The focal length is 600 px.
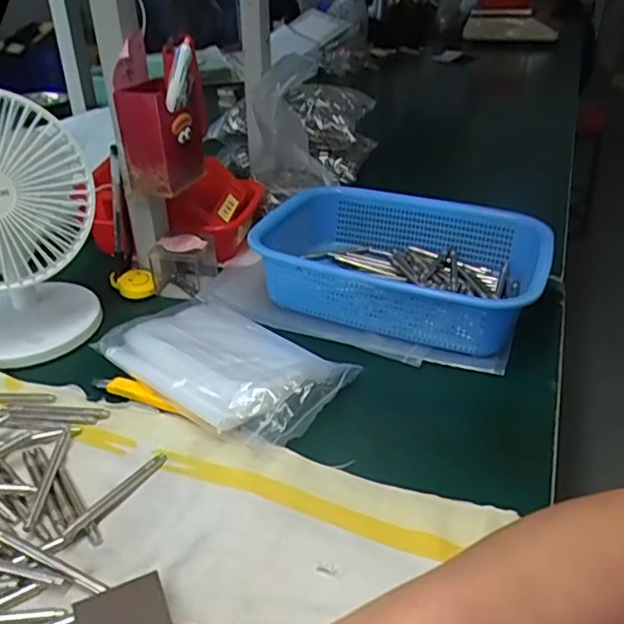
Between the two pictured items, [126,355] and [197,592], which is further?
[126,355]

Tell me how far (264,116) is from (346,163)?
188mm

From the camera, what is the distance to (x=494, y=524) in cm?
39.6

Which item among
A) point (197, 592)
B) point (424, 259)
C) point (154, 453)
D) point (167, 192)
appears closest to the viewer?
point (197, 592)

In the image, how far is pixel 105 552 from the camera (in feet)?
1.295

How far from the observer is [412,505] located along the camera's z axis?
41.7 cm

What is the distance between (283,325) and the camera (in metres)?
0.612

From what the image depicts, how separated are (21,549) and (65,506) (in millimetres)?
41

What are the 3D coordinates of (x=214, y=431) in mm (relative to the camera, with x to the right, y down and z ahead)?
(-76, 94, 466)

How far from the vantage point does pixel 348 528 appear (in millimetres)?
404

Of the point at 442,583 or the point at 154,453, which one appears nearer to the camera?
the point at 442,583

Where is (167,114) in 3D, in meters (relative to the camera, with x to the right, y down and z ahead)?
(-0.140, -0.191, 0.577)

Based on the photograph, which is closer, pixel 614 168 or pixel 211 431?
pixel 211 431

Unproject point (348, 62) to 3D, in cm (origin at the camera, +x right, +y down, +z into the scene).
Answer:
(13.5, -91.5, 219.0)

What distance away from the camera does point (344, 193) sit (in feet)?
2.397

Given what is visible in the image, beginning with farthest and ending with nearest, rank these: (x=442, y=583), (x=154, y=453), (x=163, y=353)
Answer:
(x=163, y=353)
(x=154, y=453)
(x=442, y=583)

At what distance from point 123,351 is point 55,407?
73 millimetres

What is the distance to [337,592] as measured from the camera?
1.184ft

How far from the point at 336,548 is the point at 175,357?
8.54 inches

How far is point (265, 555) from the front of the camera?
38.2 cm

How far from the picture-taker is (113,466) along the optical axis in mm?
458

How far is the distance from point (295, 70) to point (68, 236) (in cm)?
46.8

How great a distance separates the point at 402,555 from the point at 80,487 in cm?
23.7
